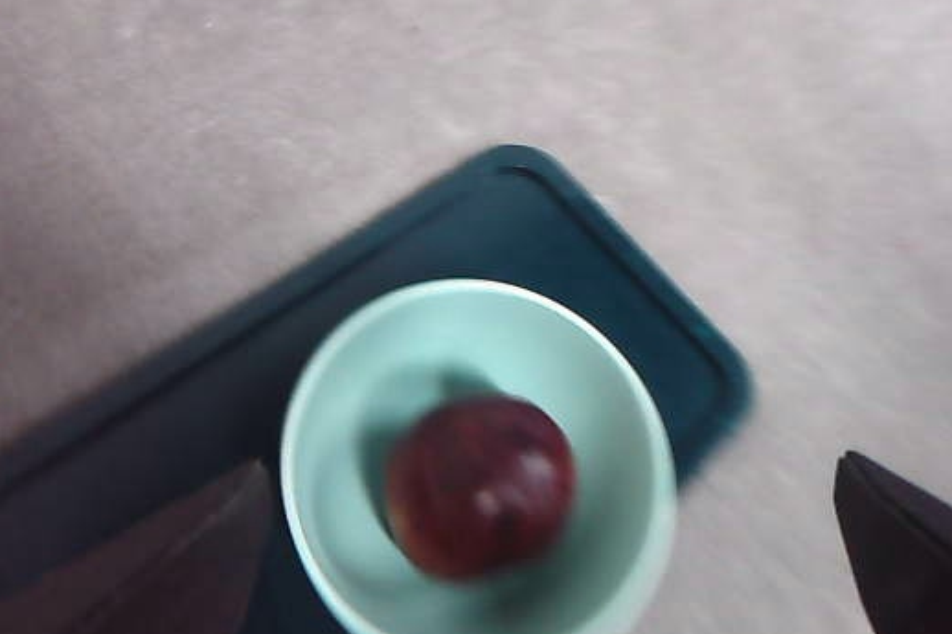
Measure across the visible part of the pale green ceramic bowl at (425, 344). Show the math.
Physical size ≈ 12.1 cm
Edge pixels: (308, 569), (650, 398)
Apparent size = sqrt((650 - 308)^2 + (569 - 398)^2) = 382 px
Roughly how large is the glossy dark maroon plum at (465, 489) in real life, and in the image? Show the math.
Physical size ≈ 6.3 cm
Edge pixels: (388, 515), (571, 454)
Apparent size = sqrt((571 - 388)^2 + (515 - 454)^2) = 193 px
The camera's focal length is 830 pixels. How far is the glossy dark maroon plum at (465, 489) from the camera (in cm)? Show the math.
Distance = focal length * physical size / apparent size = 830 * 6.3 / 193 = 27.1 cm
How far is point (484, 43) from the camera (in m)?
0.417
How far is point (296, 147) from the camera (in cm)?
35.8
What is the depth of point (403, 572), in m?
0.290
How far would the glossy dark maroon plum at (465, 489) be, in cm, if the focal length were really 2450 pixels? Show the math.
Distance = focal length * physical size / apparent size = 2450 * 6.3 / 193 = 80.0 cm
